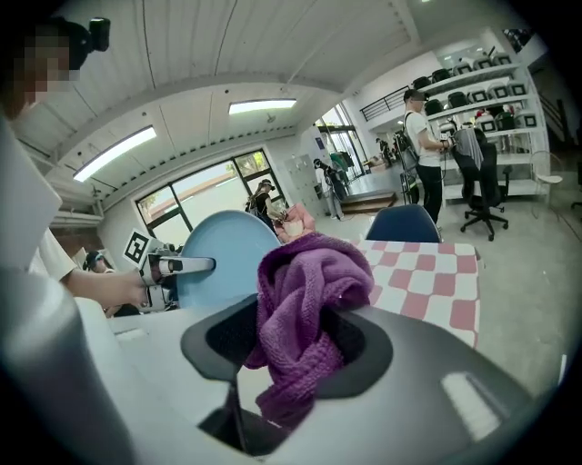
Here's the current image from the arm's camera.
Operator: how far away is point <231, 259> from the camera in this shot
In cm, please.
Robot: Looks like 22.1 centimeters.
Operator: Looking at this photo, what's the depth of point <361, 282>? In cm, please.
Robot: Depth: 8.4 centimeters.
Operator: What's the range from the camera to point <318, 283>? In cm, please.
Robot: Somewhere near 7.9 centimeters.
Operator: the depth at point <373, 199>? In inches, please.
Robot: Around 109.2 inches.
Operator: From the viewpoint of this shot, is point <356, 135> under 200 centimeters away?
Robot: no
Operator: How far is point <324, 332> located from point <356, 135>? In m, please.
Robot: My estimate is 6.981 meters.
